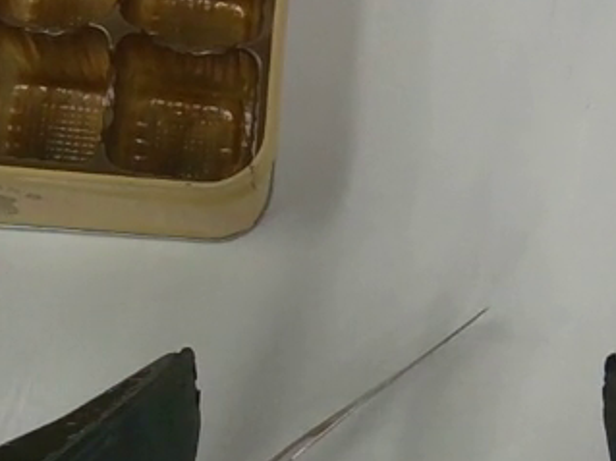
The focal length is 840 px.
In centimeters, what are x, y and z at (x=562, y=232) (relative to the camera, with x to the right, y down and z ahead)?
(9.6, 0.1, 30.4)

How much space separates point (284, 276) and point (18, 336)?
0.291 feet

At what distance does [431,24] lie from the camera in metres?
0.323

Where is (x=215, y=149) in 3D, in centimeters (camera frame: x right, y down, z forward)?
(-3.0, -2.7, 28.6)

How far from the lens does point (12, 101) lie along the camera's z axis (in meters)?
0.283

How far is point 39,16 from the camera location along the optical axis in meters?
0.280

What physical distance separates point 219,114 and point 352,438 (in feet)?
0.384

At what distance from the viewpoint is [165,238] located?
0.293 meters

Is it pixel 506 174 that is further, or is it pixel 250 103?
pixel 506 174

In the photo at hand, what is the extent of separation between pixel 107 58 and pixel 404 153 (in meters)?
0.109

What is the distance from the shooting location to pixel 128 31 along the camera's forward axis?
0.253 meters

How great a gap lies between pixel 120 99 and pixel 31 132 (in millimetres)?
38

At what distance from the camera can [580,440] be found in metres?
0.283

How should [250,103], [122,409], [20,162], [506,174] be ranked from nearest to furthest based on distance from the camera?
[122,409] < [20,162] < [250,103] < [506,174]

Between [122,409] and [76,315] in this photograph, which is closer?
[122,409]

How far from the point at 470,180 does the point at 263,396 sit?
0.109m

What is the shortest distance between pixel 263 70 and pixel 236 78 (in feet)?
0.066

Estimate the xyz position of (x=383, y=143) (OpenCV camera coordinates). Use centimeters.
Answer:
(2.9, -3.2, 30.9)

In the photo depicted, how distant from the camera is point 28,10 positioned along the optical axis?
27.9 cm

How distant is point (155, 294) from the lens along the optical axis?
28.9cm

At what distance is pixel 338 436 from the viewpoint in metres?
0.280

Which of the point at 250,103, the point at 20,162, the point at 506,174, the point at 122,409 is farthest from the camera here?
the point at 506,174

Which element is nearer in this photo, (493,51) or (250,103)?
(250,103)
